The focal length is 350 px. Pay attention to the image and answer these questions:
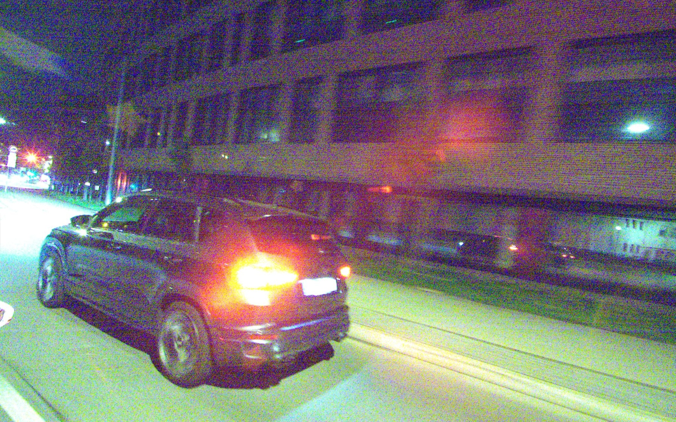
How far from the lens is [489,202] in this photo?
497 inches

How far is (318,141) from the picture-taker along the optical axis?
14970 mm

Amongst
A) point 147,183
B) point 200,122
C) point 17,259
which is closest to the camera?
point 17,259

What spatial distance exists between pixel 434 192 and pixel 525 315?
7.56 metres

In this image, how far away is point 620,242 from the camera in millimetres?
10692

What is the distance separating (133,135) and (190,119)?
35.9 ft

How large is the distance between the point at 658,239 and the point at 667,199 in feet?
12.0

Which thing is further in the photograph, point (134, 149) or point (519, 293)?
point (134, 149)

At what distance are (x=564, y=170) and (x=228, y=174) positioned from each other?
1656cm

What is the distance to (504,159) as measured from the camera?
10.7 m

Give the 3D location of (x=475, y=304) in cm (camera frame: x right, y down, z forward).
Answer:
(282, 167, 717)

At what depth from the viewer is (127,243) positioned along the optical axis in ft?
11.3

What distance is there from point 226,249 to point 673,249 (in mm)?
12825

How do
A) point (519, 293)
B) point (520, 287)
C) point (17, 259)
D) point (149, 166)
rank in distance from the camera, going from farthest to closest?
point (149, 166) → point (520, 287) → point (519, 293) → point (17, 259)

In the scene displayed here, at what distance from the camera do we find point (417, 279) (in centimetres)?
925

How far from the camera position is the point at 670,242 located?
37.0 feet

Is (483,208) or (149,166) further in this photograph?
(149,166)

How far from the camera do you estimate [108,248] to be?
11.9 feet

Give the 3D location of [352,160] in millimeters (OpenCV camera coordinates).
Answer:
(536, -2293, 13826)

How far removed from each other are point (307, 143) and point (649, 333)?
12.7 meters

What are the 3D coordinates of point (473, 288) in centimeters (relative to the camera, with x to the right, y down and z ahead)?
(329, 163, 857)

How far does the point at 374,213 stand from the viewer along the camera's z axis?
1692 centimetres

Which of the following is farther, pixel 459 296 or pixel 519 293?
pixel 519 293
